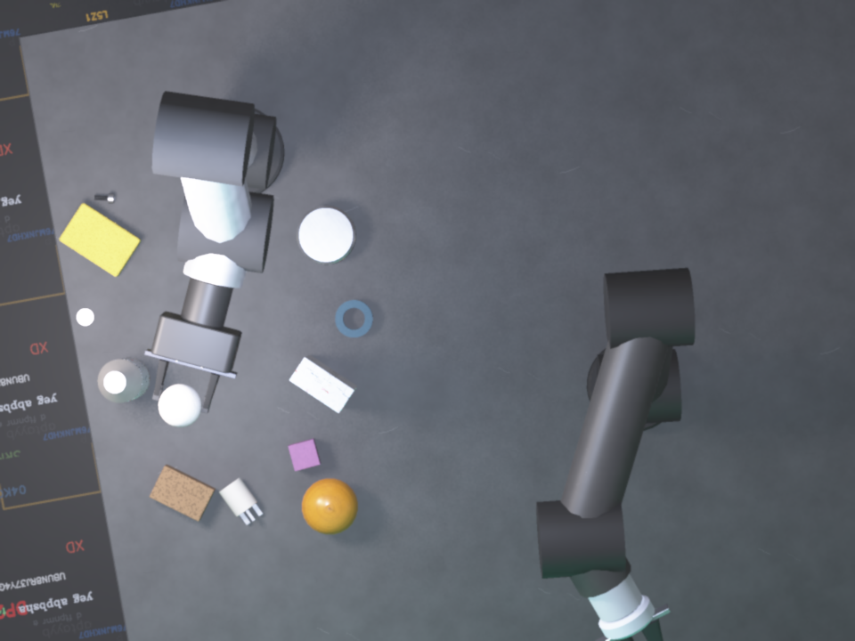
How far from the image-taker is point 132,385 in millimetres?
3836

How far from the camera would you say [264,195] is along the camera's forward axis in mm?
3578

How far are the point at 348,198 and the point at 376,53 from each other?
21.3 centimetres

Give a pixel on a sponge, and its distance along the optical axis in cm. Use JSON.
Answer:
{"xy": [100, 239], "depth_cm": 395.7}

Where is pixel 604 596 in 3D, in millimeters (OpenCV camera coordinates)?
(232, 362, 3617)

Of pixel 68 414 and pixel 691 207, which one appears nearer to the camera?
pixel 691 207

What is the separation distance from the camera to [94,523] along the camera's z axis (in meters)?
4.741

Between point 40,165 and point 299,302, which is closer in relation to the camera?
point 299,302

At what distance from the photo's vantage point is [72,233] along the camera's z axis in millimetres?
3956

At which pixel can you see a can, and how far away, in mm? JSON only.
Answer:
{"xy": [326, 235], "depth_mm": 3948}

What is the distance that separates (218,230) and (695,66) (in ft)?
2.763

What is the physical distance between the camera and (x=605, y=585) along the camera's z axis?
141.87 inches

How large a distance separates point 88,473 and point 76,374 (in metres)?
0.172

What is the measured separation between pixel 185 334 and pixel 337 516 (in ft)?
1.527

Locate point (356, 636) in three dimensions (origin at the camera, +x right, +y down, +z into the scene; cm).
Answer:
(-10.3, 45.8, 398.7)

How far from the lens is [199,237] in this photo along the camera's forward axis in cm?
354.1

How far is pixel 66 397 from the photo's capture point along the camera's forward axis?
474.0 cm

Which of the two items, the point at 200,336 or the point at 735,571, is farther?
the point at 735,571

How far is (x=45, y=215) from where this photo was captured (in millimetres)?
4738
